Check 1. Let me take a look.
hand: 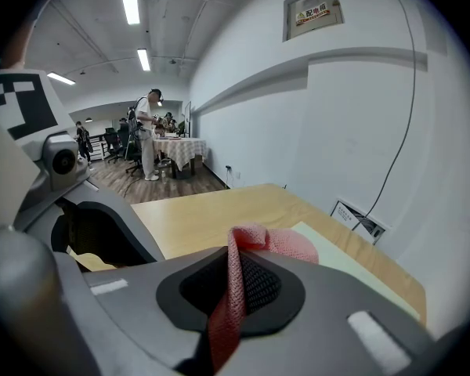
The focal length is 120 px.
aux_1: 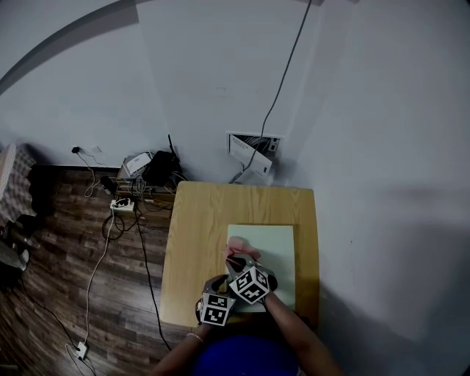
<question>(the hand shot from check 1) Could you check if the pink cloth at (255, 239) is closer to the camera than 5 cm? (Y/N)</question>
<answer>N</answer>
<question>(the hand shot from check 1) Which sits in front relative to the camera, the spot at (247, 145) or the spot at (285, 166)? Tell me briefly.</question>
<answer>The nearer one is the spot at (285, 166).</answer>
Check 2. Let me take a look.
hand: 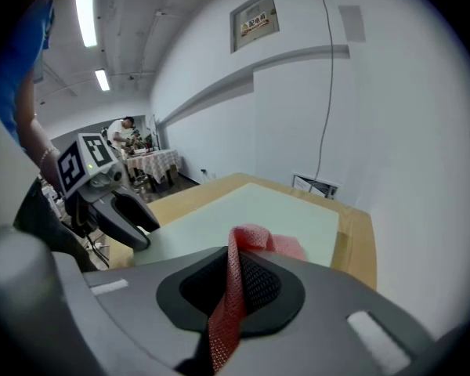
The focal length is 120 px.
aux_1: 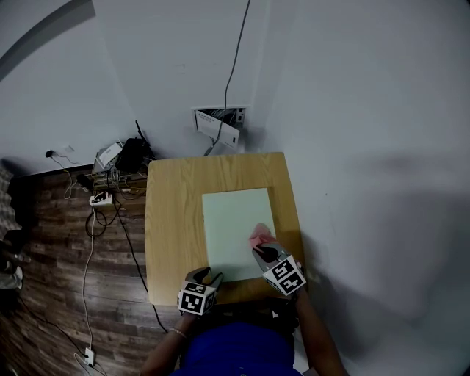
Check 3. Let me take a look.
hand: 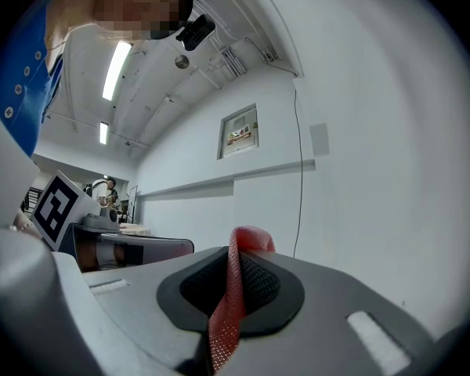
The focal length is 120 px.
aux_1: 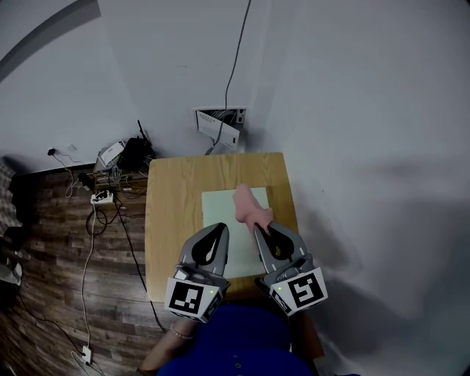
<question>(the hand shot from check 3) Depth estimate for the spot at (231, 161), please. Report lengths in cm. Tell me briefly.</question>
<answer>About 106 cm from the camera.</answer>
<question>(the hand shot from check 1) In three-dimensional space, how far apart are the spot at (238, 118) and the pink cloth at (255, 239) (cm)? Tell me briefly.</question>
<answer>I'd say 157 cm.</answer>
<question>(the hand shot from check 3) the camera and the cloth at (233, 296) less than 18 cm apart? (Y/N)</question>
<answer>Y</answer>
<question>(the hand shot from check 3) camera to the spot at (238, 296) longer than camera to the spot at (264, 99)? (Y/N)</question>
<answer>N</answer>
